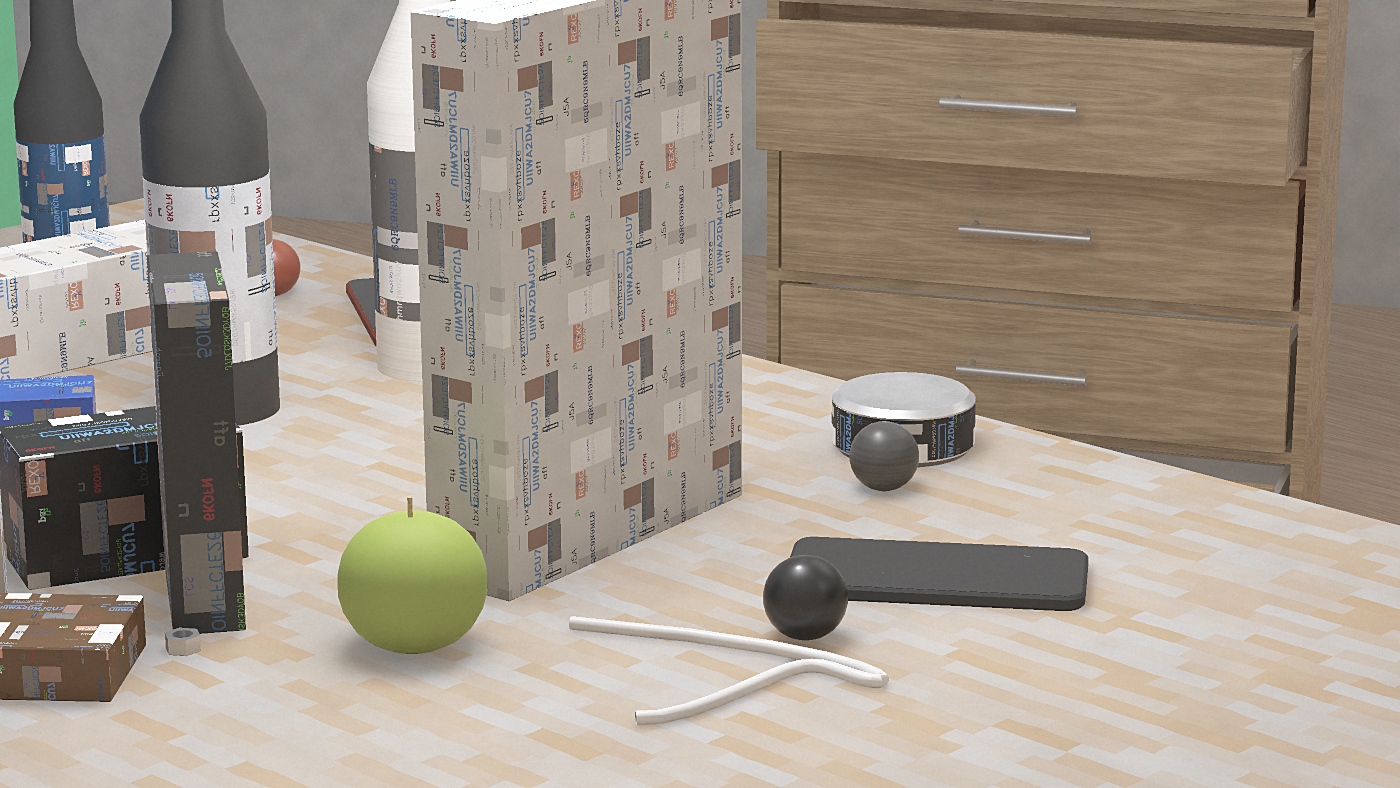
Of the nut at <182, 641> and the spot at <175, 134>, the one farther from the camera is the spot at <175, 134>.
The ball at <884, 456> has a depth from the camera of 5.8 feet.
In the comparison between the box at <87, 497> and the spot at <1232, 54>, the closer to the camera is the box at <87, 497>.
The distance from the camera to the spot at <451, 494> is 5.4 feet.
Along the camera's viewing axis, the spot at <1387, 315> is 14.8 feet out.
